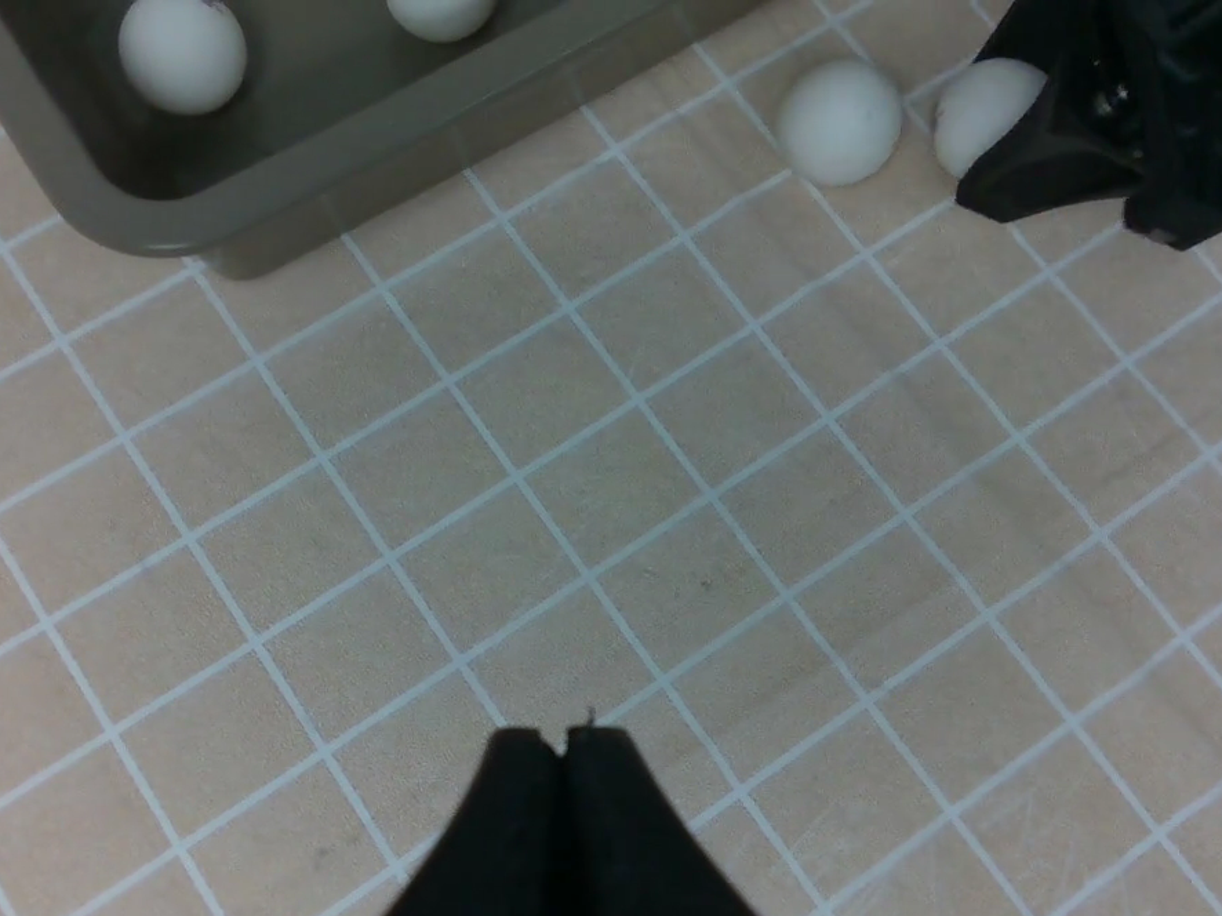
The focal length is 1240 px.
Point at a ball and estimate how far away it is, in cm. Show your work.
Pixel: (836, 128)
Opposite edges: (814, 69), (868, 176)
Span in pixels = sqrt((868 - 814)**2 + (176 - 69)**2) = 120 px
True span ~ 3.8 cm
Distance from the camera = focal length * true span / span in pixels = 1240 * 3.8 / 120 = 39.3 cm
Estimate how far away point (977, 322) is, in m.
0.416
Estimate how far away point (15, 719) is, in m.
0.365
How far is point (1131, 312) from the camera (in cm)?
42.0
